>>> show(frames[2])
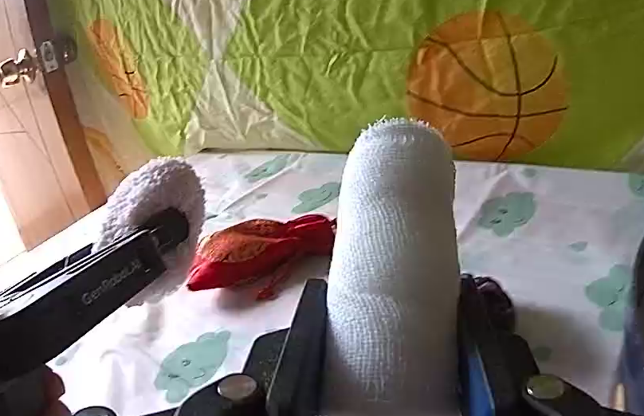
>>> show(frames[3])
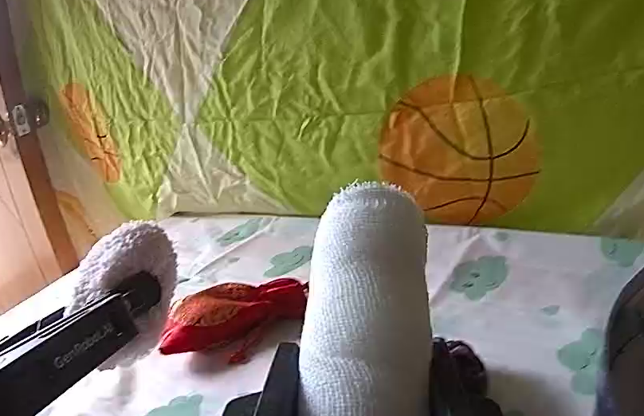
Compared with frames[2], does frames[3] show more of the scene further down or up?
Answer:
Up
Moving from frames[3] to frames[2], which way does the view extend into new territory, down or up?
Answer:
Down
